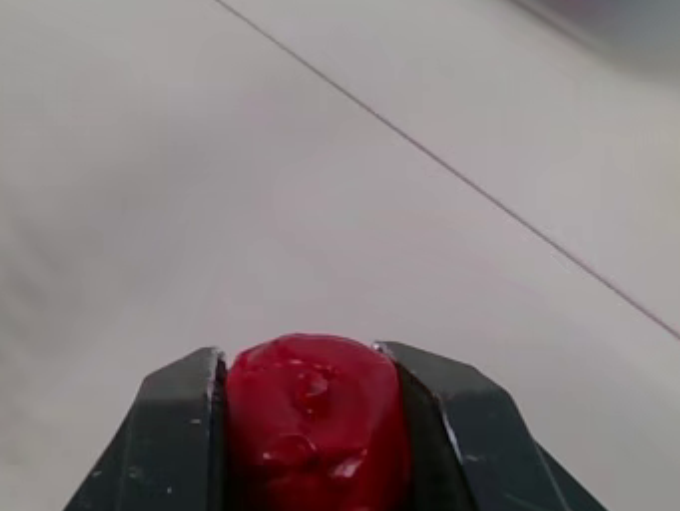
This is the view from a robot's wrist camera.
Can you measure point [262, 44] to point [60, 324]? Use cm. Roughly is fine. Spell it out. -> seventeen centimetres
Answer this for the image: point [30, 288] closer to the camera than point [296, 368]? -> no
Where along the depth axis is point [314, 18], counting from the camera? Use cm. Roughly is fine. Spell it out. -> thirty-eight centimetres
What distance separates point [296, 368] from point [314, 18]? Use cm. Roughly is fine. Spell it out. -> thirty-two centimetres
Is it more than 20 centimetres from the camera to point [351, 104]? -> yes
